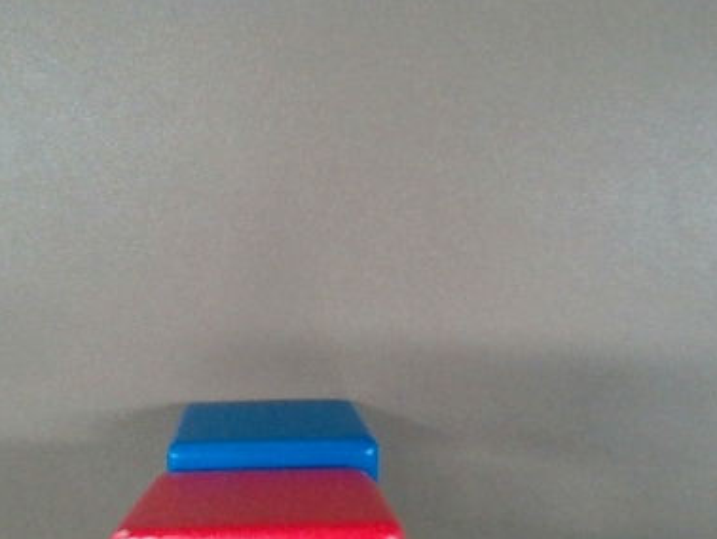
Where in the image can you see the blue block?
<272, 435>
